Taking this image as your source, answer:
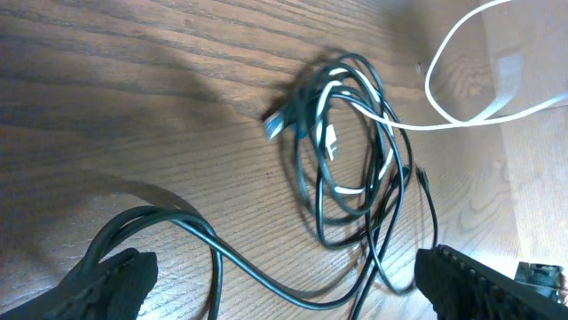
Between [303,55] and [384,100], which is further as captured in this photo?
[384,100]

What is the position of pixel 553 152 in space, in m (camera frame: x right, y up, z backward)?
(0.662, 0.020, -0.709)

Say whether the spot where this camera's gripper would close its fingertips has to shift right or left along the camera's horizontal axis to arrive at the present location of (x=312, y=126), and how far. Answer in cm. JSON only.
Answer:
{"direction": "right", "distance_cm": 1.9}

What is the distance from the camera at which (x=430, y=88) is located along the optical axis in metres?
0.42

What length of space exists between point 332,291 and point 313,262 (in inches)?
1.26

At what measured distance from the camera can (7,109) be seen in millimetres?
106

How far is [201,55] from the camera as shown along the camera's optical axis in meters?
0.17

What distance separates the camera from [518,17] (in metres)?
0.71

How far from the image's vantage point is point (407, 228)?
0.32 meters

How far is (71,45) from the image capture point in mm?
122

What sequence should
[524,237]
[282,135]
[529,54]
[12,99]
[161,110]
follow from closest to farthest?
[12,99] → [161,110] → [282,135] → [529,54] → [524,237]

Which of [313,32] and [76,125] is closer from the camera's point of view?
[76,125]

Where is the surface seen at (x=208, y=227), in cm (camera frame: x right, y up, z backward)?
(-4.2, -3.5, -15.3)

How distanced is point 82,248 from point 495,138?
837mm

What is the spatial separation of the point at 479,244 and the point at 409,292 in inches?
11.62

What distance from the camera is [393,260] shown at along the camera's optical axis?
0.957 feet

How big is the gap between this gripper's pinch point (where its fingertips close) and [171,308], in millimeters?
79

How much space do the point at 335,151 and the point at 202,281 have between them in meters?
0.14

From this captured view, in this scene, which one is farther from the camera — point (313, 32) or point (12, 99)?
point (313, 32)

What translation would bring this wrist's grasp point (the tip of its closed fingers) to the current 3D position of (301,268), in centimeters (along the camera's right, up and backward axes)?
(1.1, -4.1, -10.6)

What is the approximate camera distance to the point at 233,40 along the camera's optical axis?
181 mm

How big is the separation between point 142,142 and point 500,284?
14.3 centimetres

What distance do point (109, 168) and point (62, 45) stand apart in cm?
5.4

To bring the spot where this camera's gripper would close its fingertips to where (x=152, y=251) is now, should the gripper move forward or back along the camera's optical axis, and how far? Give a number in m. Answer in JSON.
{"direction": "forward", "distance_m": 0.040}

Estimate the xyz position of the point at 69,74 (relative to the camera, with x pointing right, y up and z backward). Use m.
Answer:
(-0.091, 0.036, -0.120)

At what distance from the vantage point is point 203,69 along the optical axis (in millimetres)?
164

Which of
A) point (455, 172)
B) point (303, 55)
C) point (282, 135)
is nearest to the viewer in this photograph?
point (282, 135)
